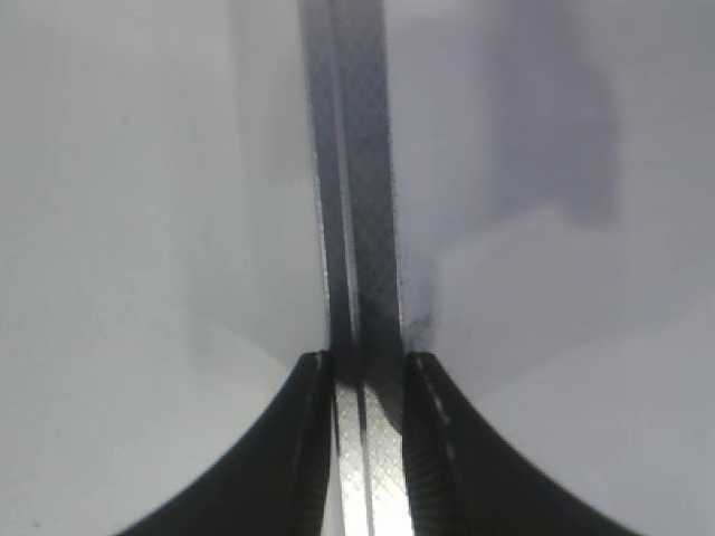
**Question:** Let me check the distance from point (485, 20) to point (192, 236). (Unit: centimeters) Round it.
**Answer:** approx. 8 cm

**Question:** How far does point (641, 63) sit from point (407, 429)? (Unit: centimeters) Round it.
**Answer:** approx. 9 cm

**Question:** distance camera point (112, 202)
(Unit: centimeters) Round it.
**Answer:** approx. 12 cm

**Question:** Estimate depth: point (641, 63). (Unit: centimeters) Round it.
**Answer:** approx. 11 cm

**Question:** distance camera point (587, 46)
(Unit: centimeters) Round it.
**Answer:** approx. 11 cm

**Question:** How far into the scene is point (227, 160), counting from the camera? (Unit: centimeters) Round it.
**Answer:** approx. 12 cm

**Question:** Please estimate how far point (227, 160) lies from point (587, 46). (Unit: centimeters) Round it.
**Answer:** approx. 8 cm

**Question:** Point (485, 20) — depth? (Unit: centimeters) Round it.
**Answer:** approx. 11 cm

